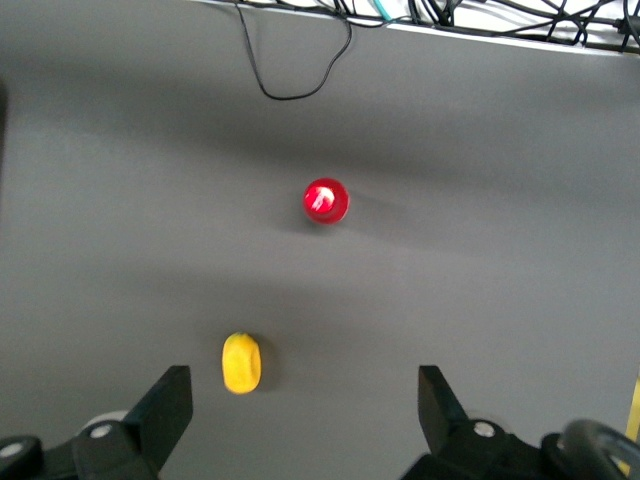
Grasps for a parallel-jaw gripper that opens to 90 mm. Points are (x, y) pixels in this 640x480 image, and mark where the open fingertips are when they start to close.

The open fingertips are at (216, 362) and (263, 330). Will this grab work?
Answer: Yes

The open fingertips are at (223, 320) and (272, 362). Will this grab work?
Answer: No

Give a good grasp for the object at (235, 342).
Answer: [[223, 379], [260, 336]]

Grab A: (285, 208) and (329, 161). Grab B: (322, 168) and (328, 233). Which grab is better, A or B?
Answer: B

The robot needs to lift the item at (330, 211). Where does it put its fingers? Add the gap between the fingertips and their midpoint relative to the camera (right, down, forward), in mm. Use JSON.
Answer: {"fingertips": [[305, 226], [345, 176]], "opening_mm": 67, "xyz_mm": [0, -41, 408]}

